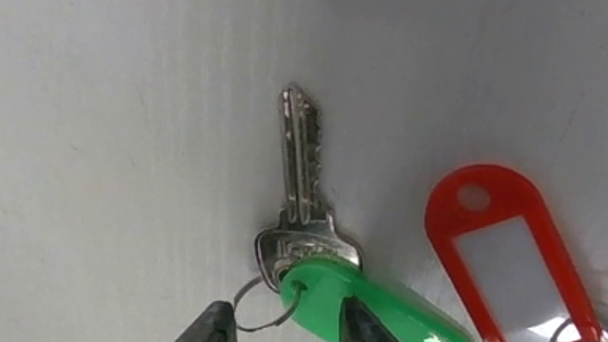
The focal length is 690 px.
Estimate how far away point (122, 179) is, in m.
0.164
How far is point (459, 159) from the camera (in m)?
0.125
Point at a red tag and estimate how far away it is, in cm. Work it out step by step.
Pixel: (494, 235)
Edge pixels: (461, 300), (565, 248)
Apparent size = sqrt((565 - 461)^2 + (300 - 248)^2) = 116 px
True size ≈ 2.3 cm
Distance from the camera = focal length * true size / apparent size = 690 * 2.3 / 116 = 13.7 cm
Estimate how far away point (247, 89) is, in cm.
13.4
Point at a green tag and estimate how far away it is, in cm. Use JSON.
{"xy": [433, 338], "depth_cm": 14.8}
